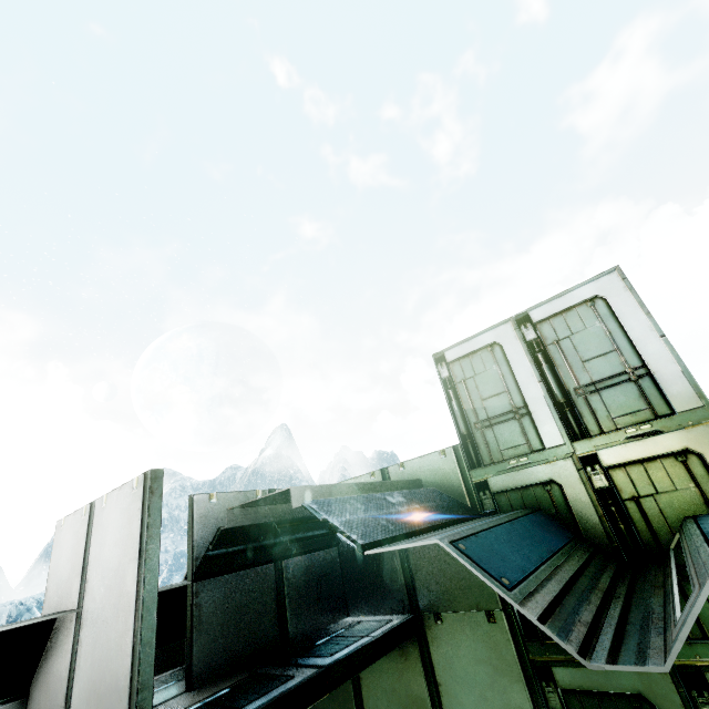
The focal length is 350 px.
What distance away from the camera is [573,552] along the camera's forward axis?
4.48 m

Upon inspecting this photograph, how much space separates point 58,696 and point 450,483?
6300mm

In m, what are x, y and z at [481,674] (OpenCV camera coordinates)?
(2.07, 5.22, 5.79)

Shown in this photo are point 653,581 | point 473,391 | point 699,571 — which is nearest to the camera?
point 699,571

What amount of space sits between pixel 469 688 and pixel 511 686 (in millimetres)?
740

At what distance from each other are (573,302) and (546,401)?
178 cm

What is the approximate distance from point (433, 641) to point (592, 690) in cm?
242

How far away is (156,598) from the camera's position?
12.3 ft

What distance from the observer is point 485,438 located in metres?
6.63

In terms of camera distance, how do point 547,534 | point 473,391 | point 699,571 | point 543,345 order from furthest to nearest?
point 473,391, point 543,345, point 547,534, point 699,571

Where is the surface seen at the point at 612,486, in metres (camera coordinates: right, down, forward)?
(3.83, 1.97, 5.27)

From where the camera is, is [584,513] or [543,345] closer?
[584,513]

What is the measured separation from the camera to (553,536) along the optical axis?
15.6ft

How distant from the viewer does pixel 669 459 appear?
4.96 metres

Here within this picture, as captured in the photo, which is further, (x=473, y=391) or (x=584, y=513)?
(x=473, y=391)

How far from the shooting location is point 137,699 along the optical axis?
3.31m

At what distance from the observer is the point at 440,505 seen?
602 centimetres

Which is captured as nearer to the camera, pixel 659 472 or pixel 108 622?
pixel 108 622

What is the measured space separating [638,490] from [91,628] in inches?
292

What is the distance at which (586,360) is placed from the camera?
5.88 m

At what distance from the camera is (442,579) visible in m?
6.52

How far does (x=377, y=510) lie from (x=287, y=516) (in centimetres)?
211

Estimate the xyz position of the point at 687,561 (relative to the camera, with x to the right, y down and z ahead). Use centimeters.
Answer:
(291, 181, 310)
